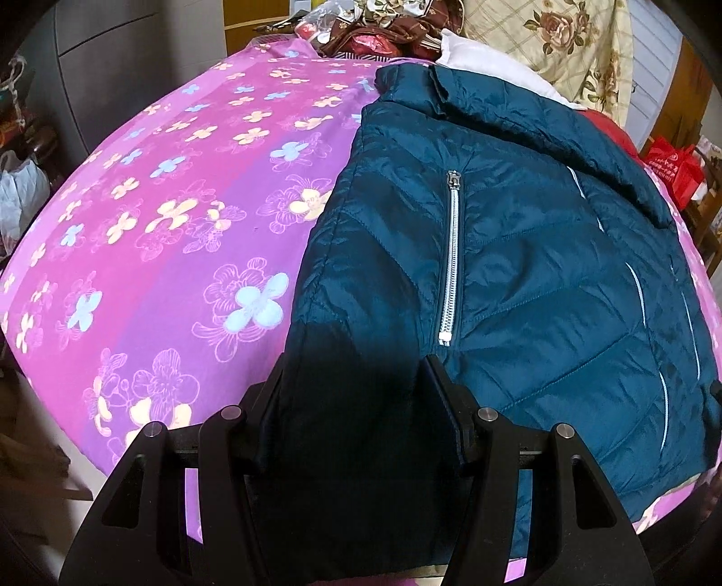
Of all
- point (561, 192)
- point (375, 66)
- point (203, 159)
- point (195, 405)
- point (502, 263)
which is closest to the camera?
point (195, 405)

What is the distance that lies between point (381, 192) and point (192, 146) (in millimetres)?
252

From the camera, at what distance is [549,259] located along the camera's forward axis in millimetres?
147

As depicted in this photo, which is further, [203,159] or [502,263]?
[203,159]

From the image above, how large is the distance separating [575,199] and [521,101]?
0.533ft

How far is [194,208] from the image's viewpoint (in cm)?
19.3

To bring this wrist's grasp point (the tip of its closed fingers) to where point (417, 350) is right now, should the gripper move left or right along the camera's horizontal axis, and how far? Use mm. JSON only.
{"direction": "right", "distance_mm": 26}

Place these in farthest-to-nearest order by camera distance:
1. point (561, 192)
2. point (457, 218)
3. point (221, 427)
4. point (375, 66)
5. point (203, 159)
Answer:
point (375, 66)
point (203, 159)
point (561, 192)
point (457, 218)
point (221, 427)

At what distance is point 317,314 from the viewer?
0.11 m

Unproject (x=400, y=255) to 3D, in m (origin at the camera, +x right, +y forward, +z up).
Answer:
(0.022, 0.140, 0.020)

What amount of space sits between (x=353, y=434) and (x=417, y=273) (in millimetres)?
84

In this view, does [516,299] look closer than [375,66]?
Yes

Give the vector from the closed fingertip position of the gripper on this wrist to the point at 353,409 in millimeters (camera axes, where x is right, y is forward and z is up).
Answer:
(-1, -36, -7)

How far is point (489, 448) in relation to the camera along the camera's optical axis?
6.0 cm

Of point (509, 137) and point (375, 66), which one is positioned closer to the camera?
point (509, 137)

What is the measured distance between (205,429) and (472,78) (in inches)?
16.79

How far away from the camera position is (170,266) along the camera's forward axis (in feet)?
0.53

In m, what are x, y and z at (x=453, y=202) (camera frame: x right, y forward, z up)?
(0.069, 0.182, 0.066)

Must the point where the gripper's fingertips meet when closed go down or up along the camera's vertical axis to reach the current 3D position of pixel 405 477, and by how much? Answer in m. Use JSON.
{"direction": "down", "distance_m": 0.034}

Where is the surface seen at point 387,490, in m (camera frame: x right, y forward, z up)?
(0.011, 0.083, -0.071)

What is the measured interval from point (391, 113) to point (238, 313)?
0.23 m

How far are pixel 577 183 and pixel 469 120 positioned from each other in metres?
0.15

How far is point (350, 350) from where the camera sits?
106 millimetres

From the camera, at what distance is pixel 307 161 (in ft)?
0.75

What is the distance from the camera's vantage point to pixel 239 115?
299mm

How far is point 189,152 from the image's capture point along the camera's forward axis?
0.804 ft

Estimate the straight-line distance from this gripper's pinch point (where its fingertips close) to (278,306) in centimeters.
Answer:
5.6
